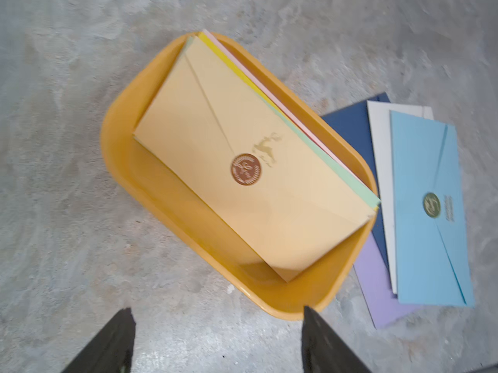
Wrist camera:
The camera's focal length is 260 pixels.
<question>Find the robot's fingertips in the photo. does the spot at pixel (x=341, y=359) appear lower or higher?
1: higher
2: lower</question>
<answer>2: lower</answer>
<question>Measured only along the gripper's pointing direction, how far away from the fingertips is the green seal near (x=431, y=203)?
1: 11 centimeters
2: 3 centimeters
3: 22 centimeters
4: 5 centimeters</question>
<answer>3: 22 centimeters</answer>
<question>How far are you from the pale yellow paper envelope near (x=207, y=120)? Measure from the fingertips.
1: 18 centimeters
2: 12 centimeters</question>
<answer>1: 18 centimeters</answer>
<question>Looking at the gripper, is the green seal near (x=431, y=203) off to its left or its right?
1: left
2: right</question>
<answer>2: right</answer>
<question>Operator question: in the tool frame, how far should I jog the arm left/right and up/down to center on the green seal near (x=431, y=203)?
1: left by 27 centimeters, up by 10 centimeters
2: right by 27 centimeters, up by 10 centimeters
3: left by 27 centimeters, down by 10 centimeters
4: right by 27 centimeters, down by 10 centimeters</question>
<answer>4: right by 27 centimeters, down by 10 centimeters</answer>
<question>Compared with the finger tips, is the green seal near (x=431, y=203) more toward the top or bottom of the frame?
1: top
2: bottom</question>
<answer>1: top</answer>
